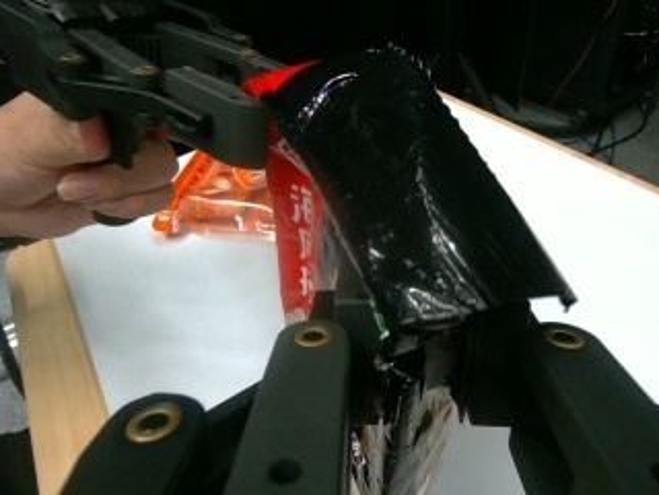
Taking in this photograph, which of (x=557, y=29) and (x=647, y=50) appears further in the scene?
(x=647, y=50)

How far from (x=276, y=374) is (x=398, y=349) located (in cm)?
2.1

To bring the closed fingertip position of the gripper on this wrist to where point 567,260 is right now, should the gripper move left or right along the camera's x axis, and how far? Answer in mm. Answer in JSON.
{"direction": "right", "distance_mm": 186}

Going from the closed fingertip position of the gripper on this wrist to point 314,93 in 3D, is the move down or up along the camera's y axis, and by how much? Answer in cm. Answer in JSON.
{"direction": "up", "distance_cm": 3.8}

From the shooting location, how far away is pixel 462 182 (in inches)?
3.03

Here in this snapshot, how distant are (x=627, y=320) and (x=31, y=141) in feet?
1.25

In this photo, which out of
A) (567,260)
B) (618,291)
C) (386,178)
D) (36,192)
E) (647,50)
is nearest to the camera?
(386,178)

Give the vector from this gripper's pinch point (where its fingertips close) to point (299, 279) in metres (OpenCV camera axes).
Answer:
(-0.030, 0.006, 0.068)

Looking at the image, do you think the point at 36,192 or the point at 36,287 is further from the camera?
the point at 36,287

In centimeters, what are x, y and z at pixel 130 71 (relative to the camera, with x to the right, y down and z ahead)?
(-6.8, -6.1, 15.9)

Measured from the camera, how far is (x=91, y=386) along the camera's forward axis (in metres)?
0.37

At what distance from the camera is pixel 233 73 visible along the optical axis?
19.7cm

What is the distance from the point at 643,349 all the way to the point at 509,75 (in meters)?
1.41

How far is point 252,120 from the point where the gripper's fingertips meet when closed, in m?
0.07

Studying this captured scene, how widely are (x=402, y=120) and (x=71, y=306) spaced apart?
1.476 feet

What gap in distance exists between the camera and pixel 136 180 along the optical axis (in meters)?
0.23

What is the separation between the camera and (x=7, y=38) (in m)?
0.18

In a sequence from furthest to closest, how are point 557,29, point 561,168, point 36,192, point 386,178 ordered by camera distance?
point 557,29
point 561,168
point 36,192
point 386,178

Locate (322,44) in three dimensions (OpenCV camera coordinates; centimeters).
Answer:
(-1.9, -62.0, 137.0)

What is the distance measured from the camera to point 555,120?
5.271ft

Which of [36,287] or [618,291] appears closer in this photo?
[618,291]

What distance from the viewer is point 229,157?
0.522 feet

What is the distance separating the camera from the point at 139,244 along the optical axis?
1.565 ft

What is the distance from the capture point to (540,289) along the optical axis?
67 mm

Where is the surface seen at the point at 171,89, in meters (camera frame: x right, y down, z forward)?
(-0.054, -0.055, 0.160)

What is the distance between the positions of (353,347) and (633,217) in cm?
41.8

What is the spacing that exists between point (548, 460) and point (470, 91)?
168.8 cm
